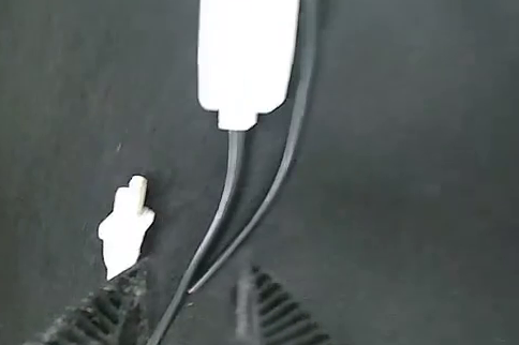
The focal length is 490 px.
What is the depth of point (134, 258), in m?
0.200
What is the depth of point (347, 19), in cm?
17.6
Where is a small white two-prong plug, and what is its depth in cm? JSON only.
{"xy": [127, 230], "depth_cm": 19.1}
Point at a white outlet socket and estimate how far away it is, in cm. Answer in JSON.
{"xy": [249, 36], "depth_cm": 16.0}
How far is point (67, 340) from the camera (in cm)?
9.8
